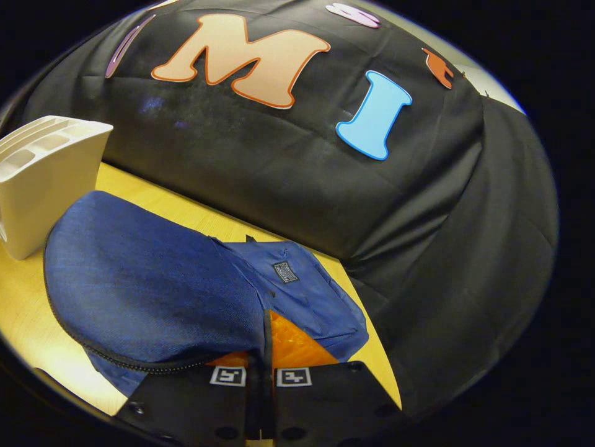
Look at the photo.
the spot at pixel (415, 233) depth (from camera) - 59.3 cm
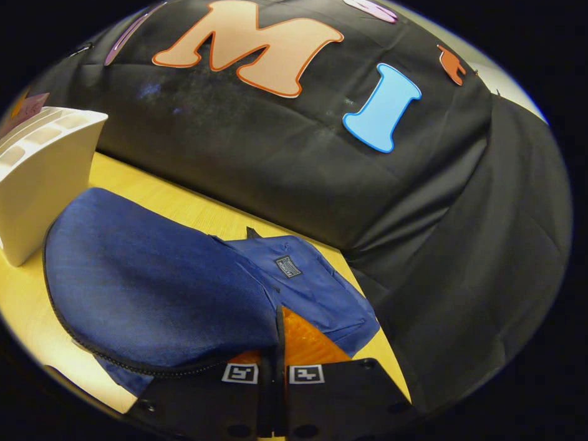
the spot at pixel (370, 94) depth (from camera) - 36.9 cm
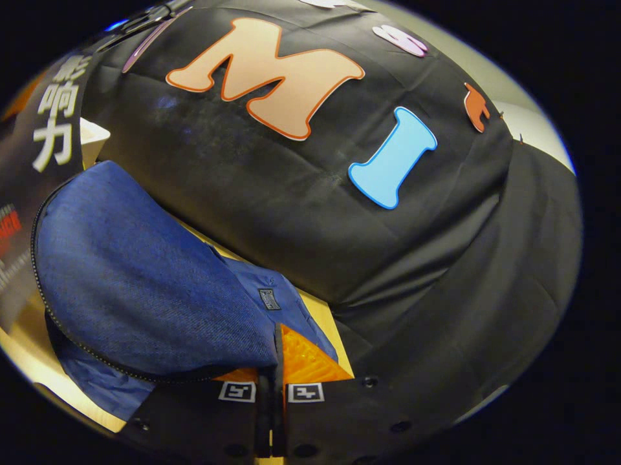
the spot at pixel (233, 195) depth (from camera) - 40.9 cm
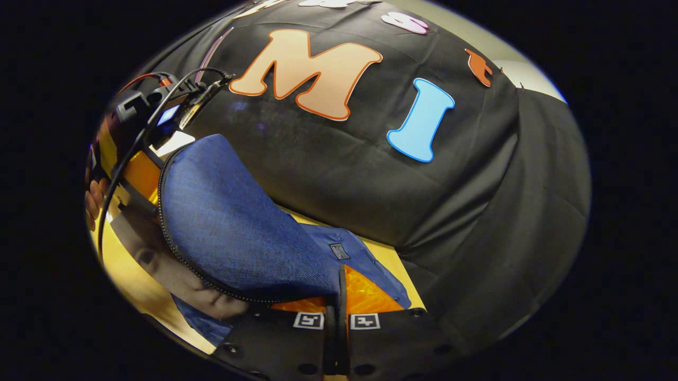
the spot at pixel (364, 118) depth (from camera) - 40.0 cm
